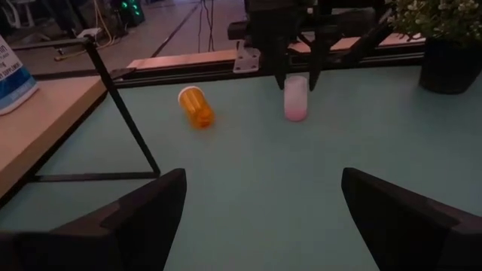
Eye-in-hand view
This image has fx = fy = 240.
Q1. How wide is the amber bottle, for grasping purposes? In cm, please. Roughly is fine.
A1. Around 4 cm across.

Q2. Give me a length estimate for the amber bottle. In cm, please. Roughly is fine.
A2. around 7 cm

